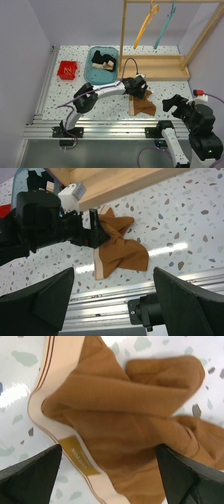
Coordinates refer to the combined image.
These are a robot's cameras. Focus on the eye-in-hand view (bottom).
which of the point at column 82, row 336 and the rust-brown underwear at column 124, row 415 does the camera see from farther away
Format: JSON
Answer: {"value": "point at column 82, row 336"}
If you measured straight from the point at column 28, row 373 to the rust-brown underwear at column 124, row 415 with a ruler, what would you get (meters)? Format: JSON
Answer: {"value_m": 0.109}
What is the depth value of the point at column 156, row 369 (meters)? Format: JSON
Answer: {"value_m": 0.160}
